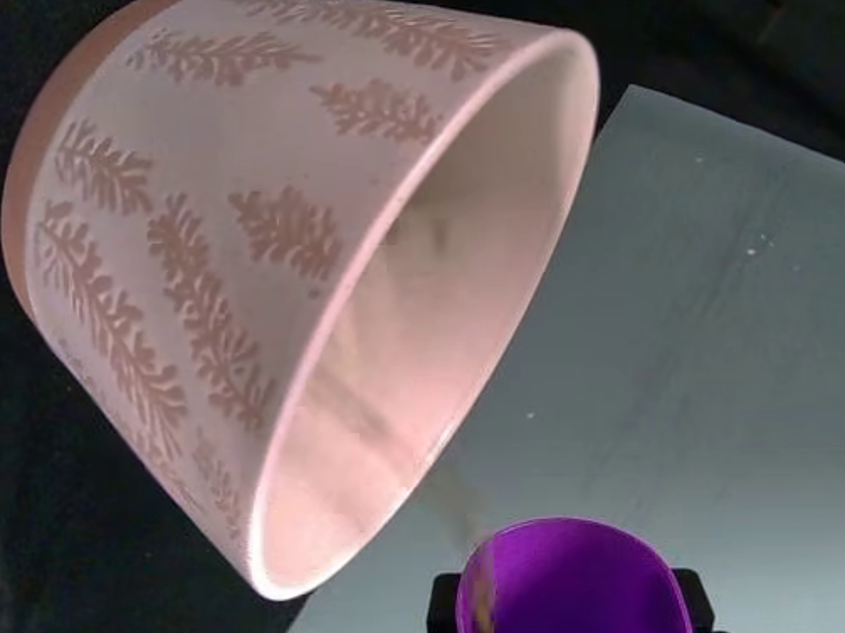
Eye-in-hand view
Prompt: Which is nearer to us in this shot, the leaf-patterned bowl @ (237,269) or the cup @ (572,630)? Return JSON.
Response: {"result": "leaf-patterned bowl"}

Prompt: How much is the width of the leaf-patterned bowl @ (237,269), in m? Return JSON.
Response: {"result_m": 0.093}

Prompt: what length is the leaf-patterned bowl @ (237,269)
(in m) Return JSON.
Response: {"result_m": 0.135}

